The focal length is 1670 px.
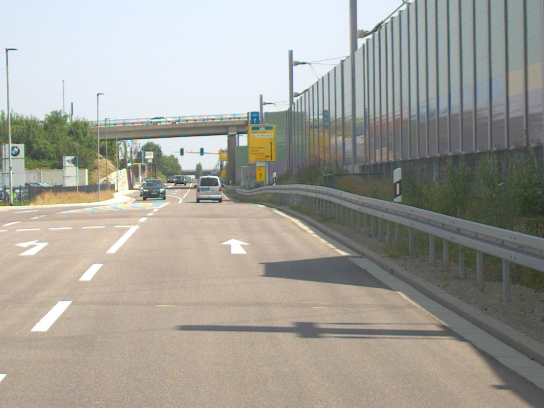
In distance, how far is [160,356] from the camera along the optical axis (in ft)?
43.3

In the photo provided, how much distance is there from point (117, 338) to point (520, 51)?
21306 millimetres

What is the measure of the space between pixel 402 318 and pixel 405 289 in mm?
3513

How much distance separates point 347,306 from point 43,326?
12.9ft

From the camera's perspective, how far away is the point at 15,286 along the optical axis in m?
20.2

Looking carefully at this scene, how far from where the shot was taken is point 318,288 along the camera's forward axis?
66.8 feet

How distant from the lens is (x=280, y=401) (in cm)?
1078

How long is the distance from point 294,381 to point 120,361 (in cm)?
171

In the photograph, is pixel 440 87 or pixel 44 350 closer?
pixel 44 350

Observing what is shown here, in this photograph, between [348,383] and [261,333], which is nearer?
[348,383]

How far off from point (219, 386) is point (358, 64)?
6345cm

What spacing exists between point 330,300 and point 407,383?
262 inches

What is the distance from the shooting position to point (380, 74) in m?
64.3

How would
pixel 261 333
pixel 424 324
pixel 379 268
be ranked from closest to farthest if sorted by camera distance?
pixel 261 333
pixel 424 324
pixel 379 268

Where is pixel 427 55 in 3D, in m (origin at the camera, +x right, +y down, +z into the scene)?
(4.63, -4.40, 50.12)

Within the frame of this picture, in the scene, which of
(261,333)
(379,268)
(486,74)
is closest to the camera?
(261,333)

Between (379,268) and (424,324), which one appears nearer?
(424,324)

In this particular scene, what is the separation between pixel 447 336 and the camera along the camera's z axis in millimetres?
15048

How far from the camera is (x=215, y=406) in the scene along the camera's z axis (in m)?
10.5

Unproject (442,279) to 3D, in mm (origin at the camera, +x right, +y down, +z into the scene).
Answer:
(2138, 937, 21126)

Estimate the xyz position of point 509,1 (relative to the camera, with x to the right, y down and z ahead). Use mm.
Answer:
(5009, -4258, 35642)

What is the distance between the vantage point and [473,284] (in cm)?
2013

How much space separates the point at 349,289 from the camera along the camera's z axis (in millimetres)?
20013
